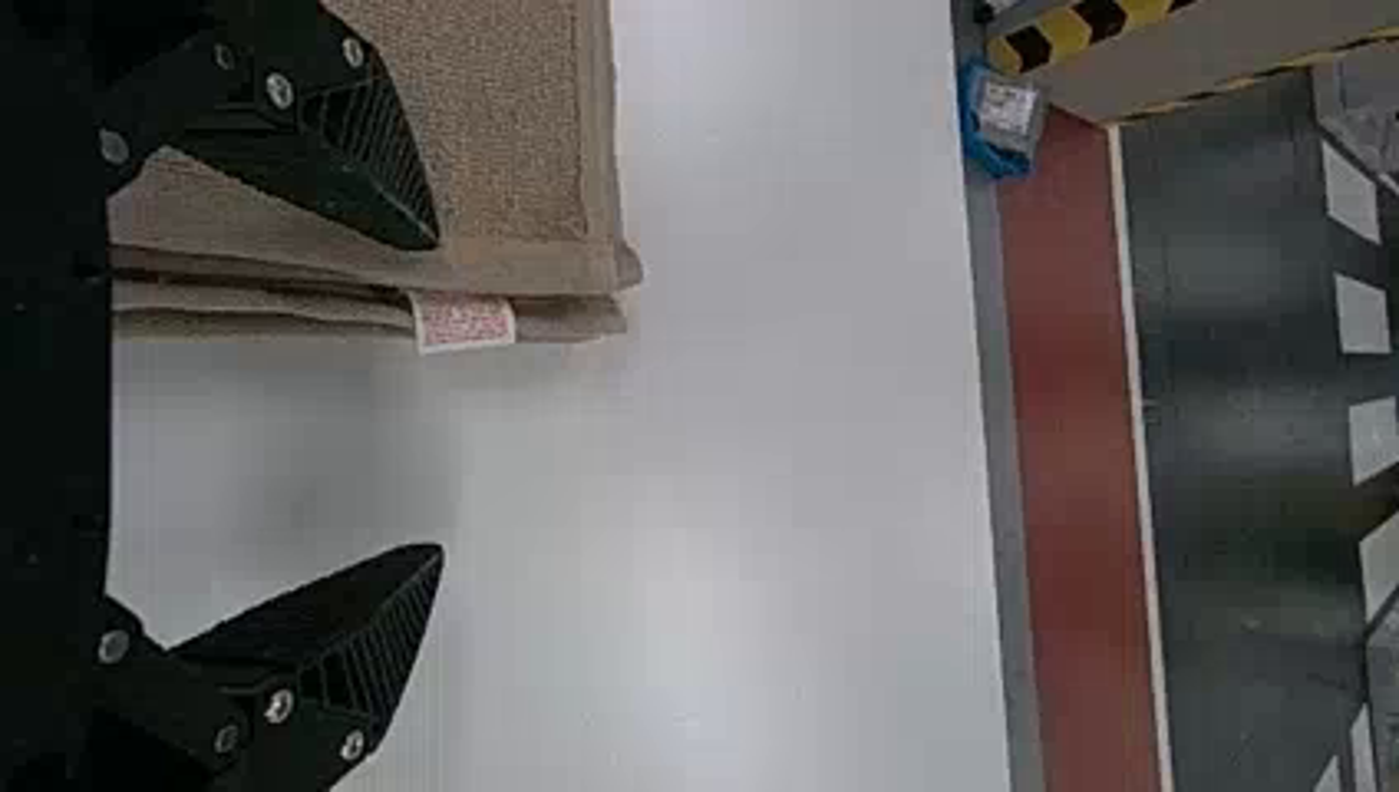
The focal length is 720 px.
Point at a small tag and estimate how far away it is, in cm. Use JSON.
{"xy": [463, 321], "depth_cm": 21.8}
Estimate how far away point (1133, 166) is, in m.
2.732
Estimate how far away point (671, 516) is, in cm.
26.9
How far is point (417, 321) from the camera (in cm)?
21.0
